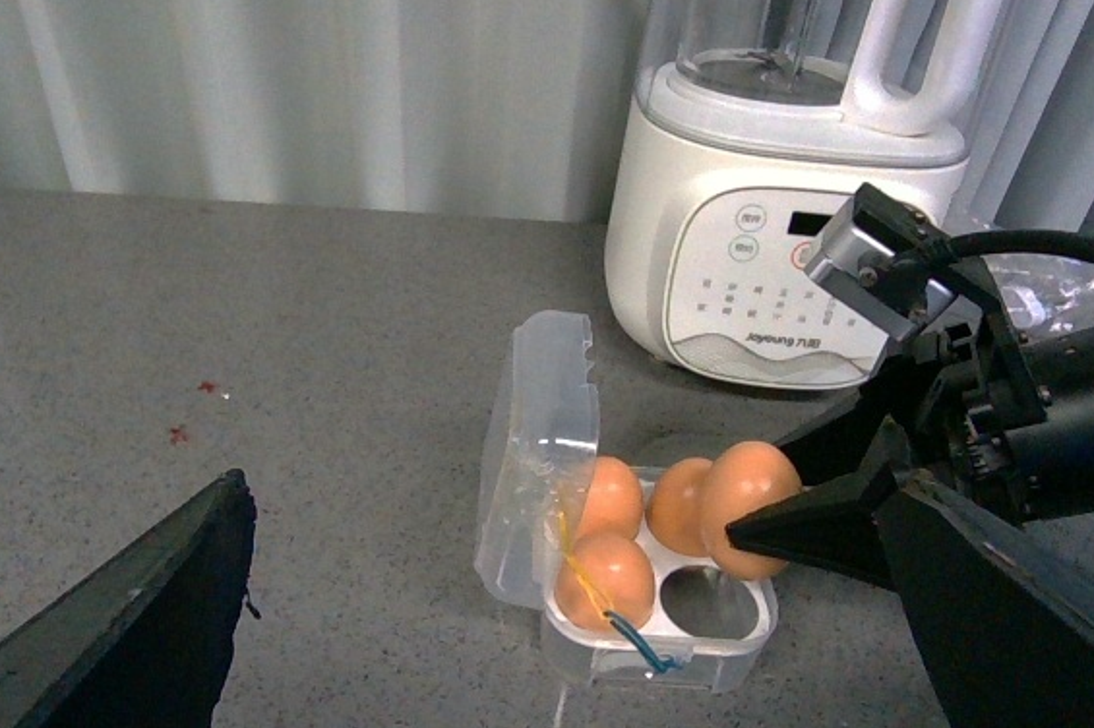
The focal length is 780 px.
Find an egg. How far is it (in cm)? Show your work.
Pixel: (612, 562)
Endpoints: (605, 531), (605, 632)
Span in pixels = 632 − 531 = 101 px
Physical span ≈ 4.0 cm
Distance = focal length × physical span ÷ span in pixels = 780 × 4.0 ÷ 101 = 30.9 cm
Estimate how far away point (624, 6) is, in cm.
62.1
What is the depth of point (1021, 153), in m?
0.67
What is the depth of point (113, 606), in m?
0.07
